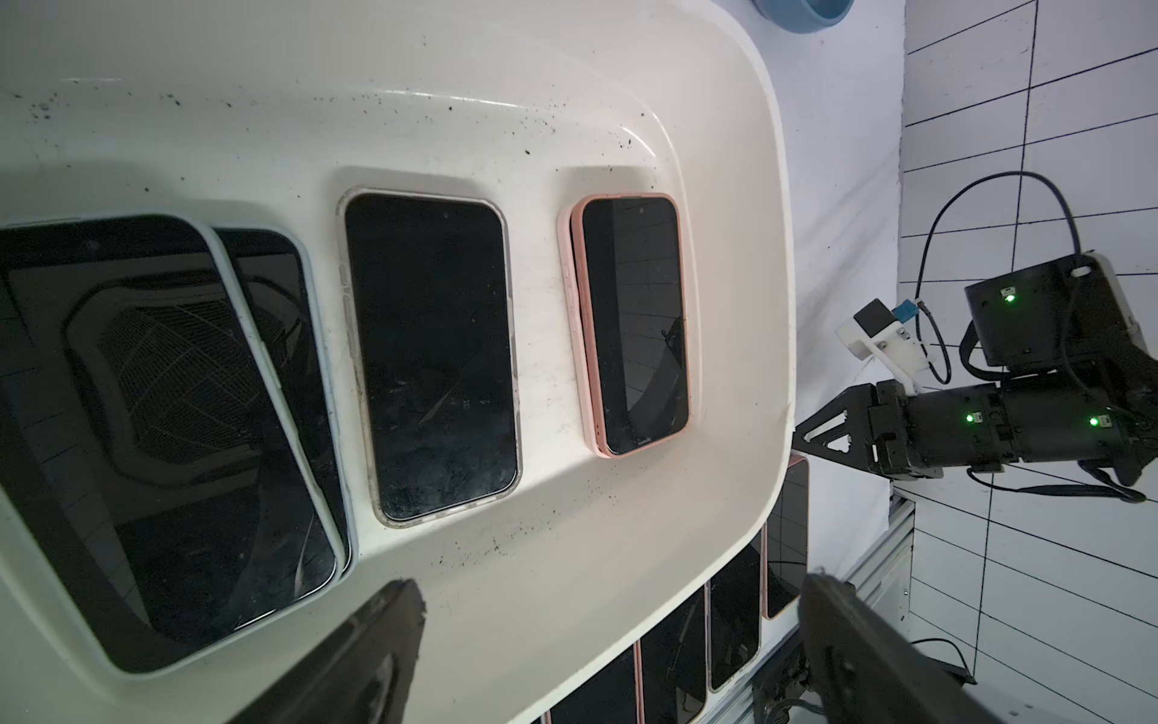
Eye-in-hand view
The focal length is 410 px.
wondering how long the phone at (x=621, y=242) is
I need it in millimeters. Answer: 154 mm
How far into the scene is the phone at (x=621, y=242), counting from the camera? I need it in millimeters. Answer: 248 mm
